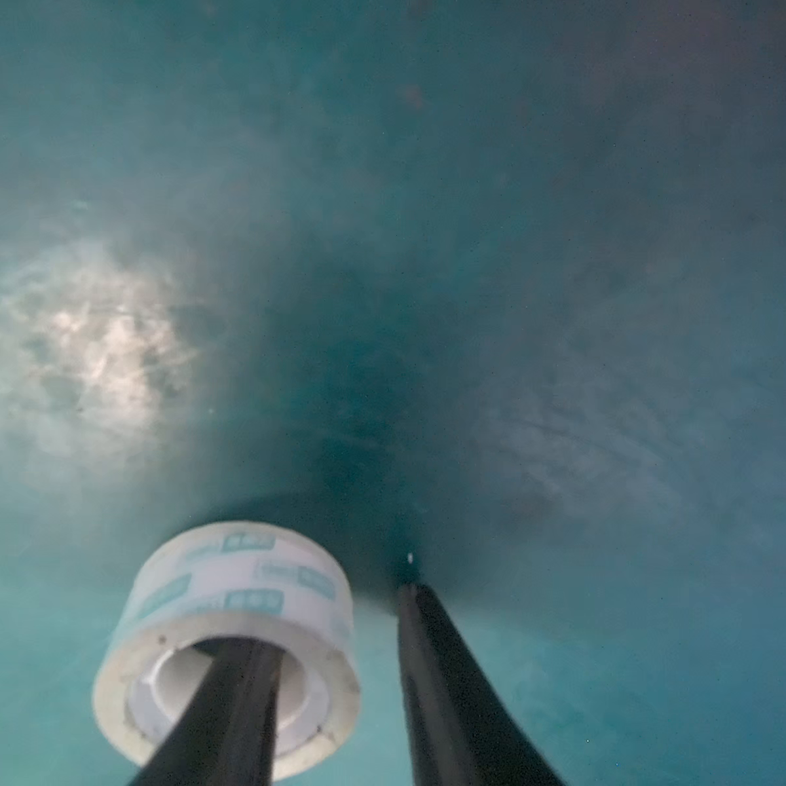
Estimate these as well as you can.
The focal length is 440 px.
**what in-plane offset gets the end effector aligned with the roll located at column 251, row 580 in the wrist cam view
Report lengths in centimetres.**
left by 1.4; up by 2.5

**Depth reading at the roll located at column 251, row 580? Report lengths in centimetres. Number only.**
7.6

